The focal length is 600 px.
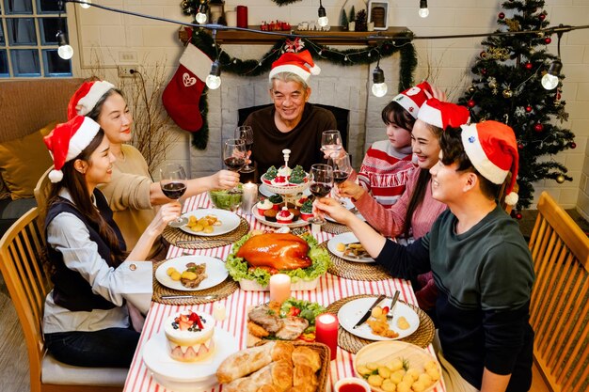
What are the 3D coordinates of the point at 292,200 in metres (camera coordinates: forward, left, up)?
(2.64, 0.01, -0.02)

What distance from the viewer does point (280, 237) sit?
204 cm

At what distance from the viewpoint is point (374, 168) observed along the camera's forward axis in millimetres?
2893

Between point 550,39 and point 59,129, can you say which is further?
point 550,39

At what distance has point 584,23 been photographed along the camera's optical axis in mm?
4504

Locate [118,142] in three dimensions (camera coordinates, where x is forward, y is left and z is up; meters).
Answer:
(2.71, 0.80, 0.24)

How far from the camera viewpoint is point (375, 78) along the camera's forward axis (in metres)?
2.24

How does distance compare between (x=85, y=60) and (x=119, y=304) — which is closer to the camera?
(x=119, y=304)

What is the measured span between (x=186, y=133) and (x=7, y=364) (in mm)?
2382

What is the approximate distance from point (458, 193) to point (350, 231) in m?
0.71

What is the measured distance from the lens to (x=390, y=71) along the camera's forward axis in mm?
4508

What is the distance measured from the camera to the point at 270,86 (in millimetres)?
3309

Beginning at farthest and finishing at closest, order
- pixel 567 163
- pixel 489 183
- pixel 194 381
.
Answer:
pixel 567 163, pixel 489 183, pixel 194 381

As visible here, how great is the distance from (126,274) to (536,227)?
1.53 metres

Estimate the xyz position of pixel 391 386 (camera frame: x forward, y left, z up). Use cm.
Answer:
(145, -24, -46)

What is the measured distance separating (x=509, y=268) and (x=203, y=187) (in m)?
1.38

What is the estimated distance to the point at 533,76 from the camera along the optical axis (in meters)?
4.04

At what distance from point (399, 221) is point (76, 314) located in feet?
4.17

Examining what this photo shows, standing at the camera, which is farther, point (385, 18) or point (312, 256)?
point (385, 18)

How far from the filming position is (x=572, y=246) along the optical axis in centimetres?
198

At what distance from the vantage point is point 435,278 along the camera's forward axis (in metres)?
1.97

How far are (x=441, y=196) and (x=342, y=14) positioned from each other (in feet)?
10.0

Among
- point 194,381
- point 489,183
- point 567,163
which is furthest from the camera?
point 567,163
